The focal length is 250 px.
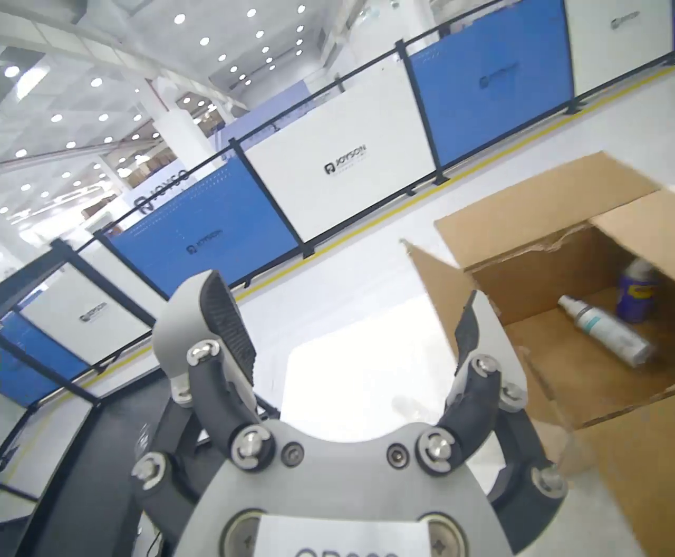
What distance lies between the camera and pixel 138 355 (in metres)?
2.546

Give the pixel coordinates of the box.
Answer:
(527, 221)

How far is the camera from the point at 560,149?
191.2 centimetres

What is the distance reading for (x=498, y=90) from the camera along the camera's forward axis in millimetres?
2117

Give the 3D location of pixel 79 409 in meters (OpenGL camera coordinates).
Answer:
(-2.489, -1.221, -2.167)

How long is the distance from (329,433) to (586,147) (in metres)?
2.638

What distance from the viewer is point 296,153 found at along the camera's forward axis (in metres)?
2.103

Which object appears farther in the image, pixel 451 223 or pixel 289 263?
pixel 289 263

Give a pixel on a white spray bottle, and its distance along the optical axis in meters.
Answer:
(605, 329), 0.328 meters

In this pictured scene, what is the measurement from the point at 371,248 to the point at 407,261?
1.436 ft

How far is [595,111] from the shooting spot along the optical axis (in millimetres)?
2120

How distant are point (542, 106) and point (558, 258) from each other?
2943mm

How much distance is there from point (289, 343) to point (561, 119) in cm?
325.9

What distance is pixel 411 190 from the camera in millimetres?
2454

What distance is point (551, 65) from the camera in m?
2.062

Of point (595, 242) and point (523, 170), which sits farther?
point (523, 170)

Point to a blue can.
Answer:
(639, 290)

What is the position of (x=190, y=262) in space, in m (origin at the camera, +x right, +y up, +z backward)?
(-1.496, 0.156, -2.402)

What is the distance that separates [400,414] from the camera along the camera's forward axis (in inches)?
16.60

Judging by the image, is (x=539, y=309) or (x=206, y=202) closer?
(x=539, y=309)
